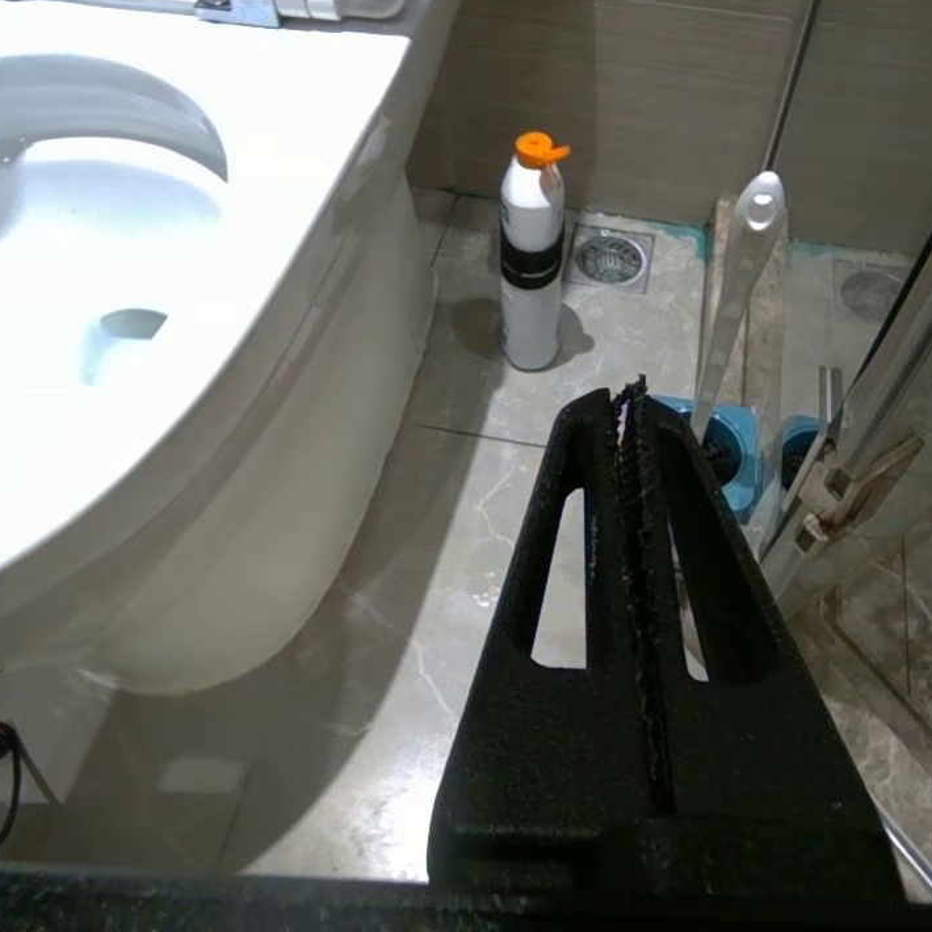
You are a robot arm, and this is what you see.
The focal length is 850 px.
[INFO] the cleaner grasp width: 6.0 centimeters.
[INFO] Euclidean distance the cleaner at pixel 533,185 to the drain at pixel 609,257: 31.6 centimeters.
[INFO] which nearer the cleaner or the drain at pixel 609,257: The cleaner.
